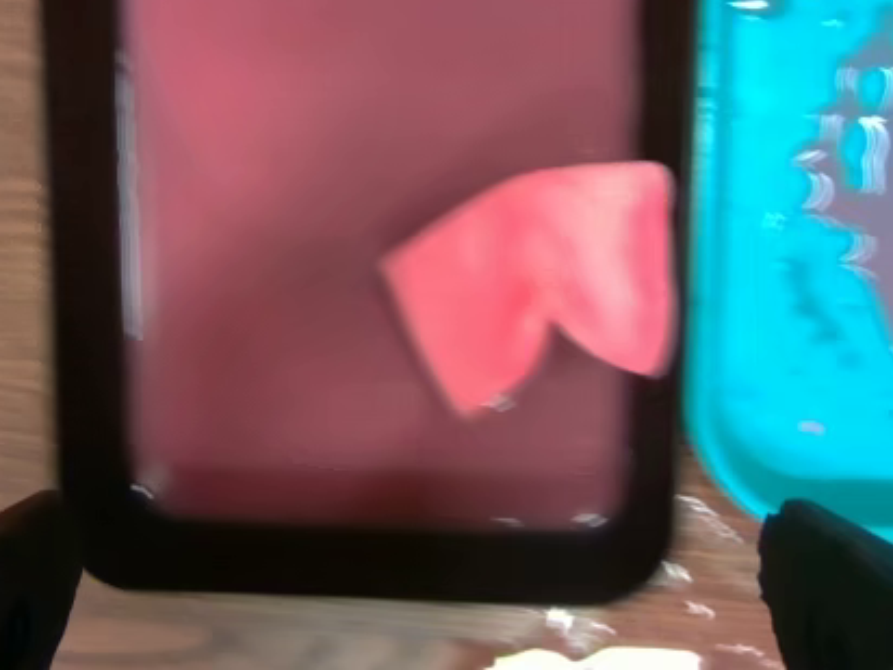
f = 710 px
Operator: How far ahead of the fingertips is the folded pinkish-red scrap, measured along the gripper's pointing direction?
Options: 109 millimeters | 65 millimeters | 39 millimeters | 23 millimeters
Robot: 109 millimeters
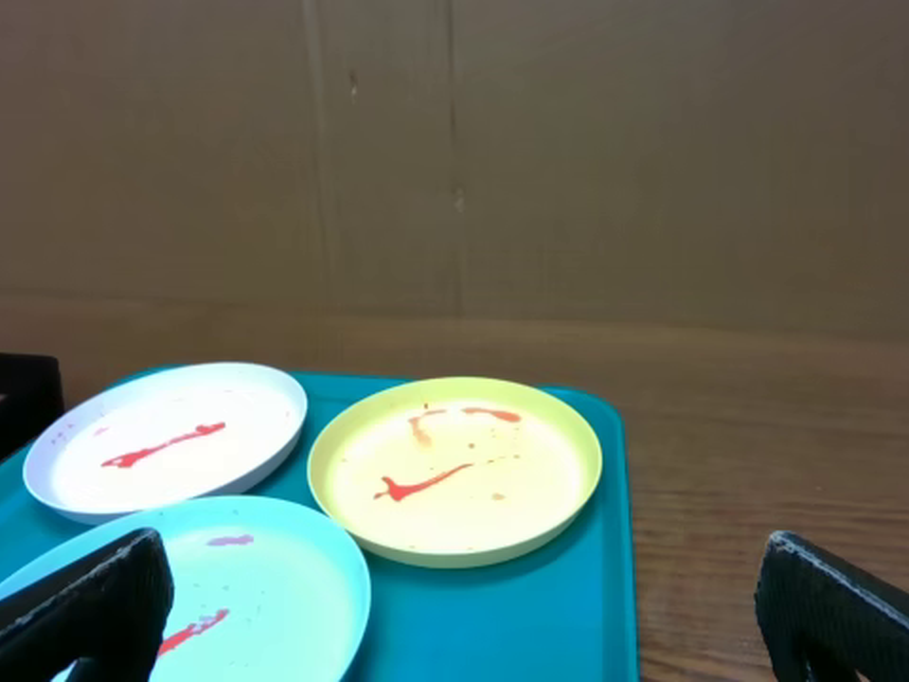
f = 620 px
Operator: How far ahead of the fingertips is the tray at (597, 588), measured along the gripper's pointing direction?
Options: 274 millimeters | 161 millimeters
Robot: 161 millimeters
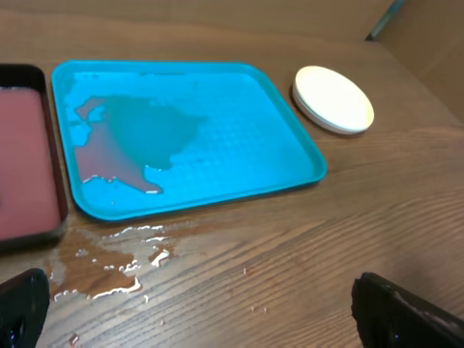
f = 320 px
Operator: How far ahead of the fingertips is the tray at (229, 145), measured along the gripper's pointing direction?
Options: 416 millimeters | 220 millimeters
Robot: 416 millimeters
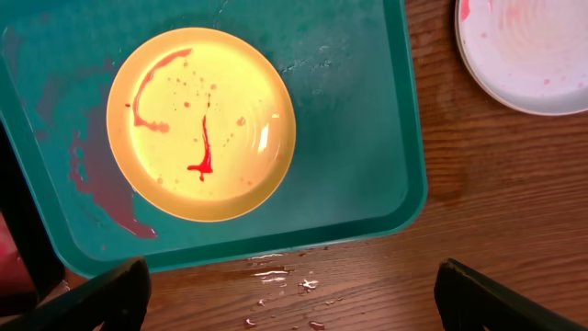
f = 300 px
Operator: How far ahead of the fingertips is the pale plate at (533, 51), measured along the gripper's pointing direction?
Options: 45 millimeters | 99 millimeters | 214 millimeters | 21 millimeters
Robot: 214 millimeters
